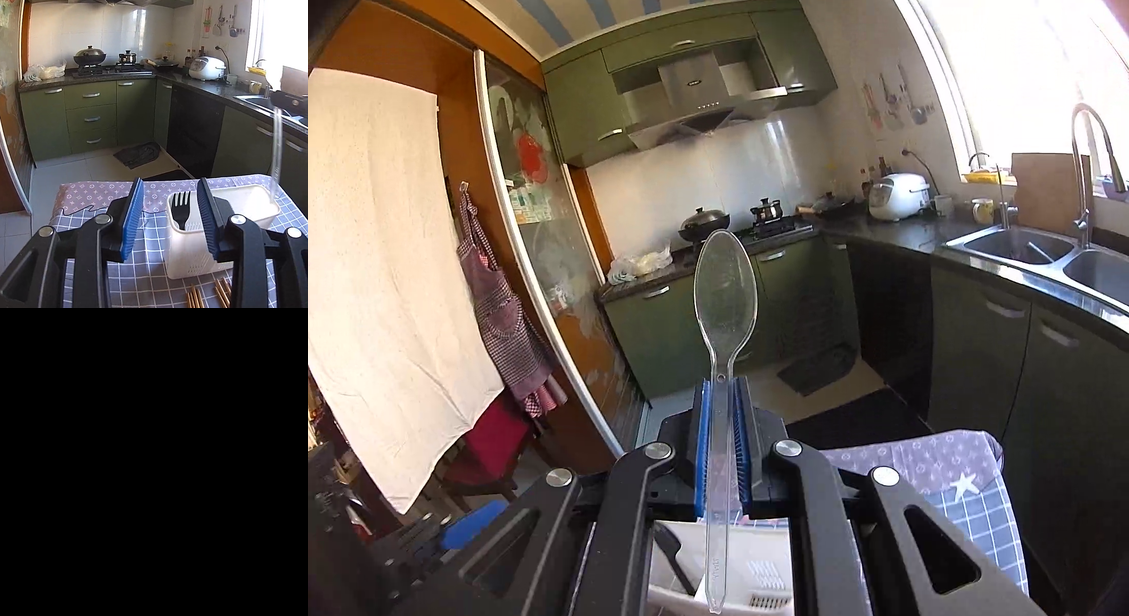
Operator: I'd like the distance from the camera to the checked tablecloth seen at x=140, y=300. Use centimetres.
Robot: Measured from the camera, the checked tablecloth seen at x=140, y=300 is 23.6 cm away.
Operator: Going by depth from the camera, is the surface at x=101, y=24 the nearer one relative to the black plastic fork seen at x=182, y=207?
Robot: no
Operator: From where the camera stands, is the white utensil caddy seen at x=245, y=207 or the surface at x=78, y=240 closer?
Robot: Between the white utensil caddy seen at x=245, y=207 and the surface at x=78, y=240, the lens is nearest to the surface at x=78, y=240.
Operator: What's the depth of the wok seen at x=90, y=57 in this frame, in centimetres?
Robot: The wok seen at x=90, y=57 is at a depth of 149.1 cm.
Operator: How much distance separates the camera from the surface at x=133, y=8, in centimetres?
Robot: In this image, the depth of the surface at x=133, y=8 is roughly 170.2 cm.
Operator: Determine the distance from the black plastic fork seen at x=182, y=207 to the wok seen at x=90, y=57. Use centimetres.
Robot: A straight line from the black plastic fork seen at x=182, y=207 to the wok seen at x=90, y=57 would be 167.6 cm long.
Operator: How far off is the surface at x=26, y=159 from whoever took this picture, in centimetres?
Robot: Seen from the camera, the surface at x=26, y=159 lies at a depth of 139.6 cm.
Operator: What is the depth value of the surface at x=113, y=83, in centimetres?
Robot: The distance from the camera to the surface at x=113, y=83 is 157.3 cm.
